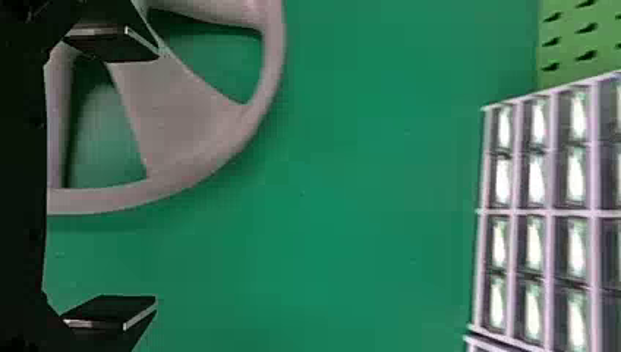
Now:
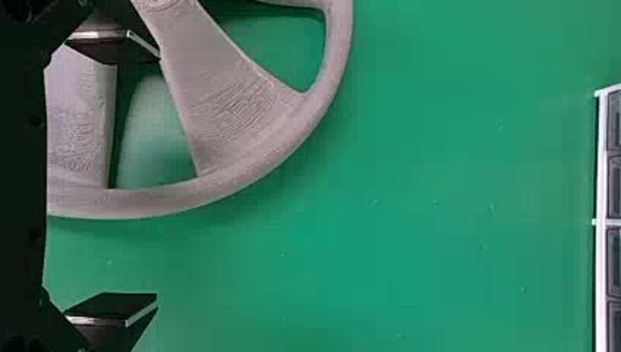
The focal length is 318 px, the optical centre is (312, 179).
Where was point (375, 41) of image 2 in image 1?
[307, 60]
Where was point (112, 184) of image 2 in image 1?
[65, 183]
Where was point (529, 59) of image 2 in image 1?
[434, 78]
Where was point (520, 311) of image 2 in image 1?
[420, 284]
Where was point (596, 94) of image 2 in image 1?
[482, 109]
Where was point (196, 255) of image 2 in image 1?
[147, 248]
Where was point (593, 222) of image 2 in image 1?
[477, 211]
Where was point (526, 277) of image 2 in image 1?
[426, 257]
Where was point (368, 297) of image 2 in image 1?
[298, 277]
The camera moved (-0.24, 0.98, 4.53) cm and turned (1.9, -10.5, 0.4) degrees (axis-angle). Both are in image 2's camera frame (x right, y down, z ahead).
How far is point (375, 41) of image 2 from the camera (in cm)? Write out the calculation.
Same point in image 1: (307, 60)
Lens distortion: small
With the camera's turn undone = (307, 60) rotated by (-1.9, 10.5, -0.4) degrees = (365, 70)
Shift in y = 70 - 41 = 29 px
Pixels from centre = 70 - 179 = -109 px
Depth = (focal length * move down - pixels from centre * move ahead) / shift = (318 * 0.98 - (-109) * 4.53) / 29 = (311.64 - (-493.77)) / 29 = 805.41 / 29 = 27.8 cm
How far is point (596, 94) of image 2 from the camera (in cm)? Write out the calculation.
Same point in image 1: (482, 109)
Lens distortion: small
With the camera's turn undone = (482, 109) rotated by (-1.9, 10.5, -0.4) degrees = (564, 110)
Shift in x = 564 - 596 = -32 px
Pixels from centre = 564 - 312 = 252 px
Depth = (focal length * move right - pixels from centre * move ahead) / shift = (318 * (-0.24) - 252 * 4.53) / (-32) = (-76.32 - 1141.56) / (-32) = -1217.88 / (-32) = 38.1 cm
